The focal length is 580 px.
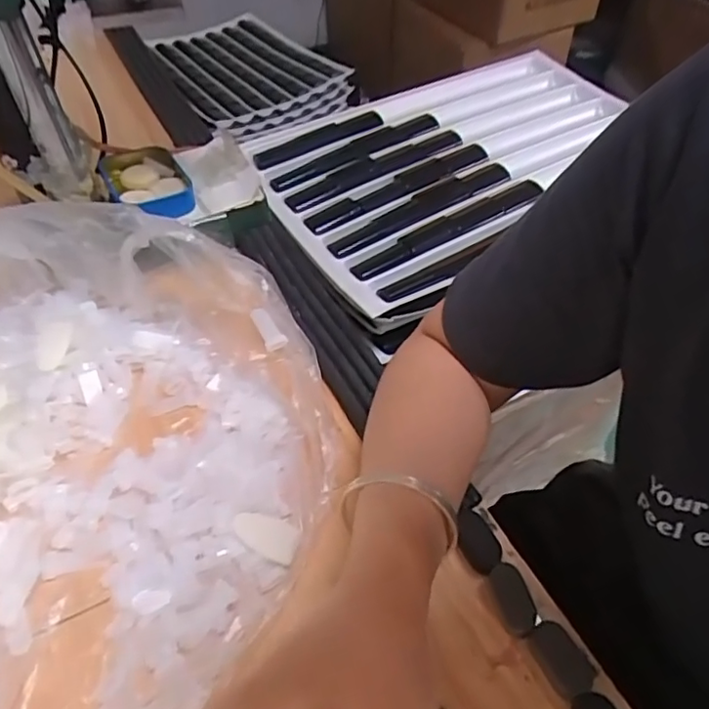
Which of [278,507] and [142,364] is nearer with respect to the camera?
[278,507]

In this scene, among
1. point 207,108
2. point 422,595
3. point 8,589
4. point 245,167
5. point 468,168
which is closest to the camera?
point 422,595

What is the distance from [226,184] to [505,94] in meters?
0.483

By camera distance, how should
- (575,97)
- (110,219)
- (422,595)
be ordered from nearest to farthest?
(422,595), (110,219), (575,97)

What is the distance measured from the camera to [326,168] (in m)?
0.685

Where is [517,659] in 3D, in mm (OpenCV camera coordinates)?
(91, 171, 326)

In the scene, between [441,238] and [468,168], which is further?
[468,168]

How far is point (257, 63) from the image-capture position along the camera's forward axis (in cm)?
121.0

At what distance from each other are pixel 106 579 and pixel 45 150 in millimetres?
346

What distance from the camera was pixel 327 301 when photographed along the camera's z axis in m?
0.516

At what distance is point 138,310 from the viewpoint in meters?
0.493

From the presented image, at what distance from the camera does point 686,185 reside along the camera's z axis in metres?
0.236

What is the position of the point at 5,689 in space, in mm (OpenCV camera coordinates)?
(-190, 183, 316)

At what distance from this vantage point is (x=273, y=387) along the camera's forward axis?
42.9cm

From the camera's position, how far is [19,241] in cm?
46.3

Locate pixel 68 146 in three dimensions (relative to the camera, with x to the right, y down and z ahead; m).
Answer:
(-0.242, -0.176, 0.491)

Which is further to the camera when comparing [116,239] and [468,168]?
[468,168]

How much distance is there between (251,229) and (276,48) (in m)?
0.842

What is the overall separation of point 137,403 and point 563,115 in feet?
2.306

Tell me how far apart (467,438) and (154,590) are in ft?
0.674

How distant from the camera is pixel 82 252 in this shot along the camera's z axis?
18.17 inches

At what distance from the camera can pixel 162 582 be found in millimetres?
345

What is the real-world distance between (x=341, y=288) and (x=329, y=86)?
3.193ft
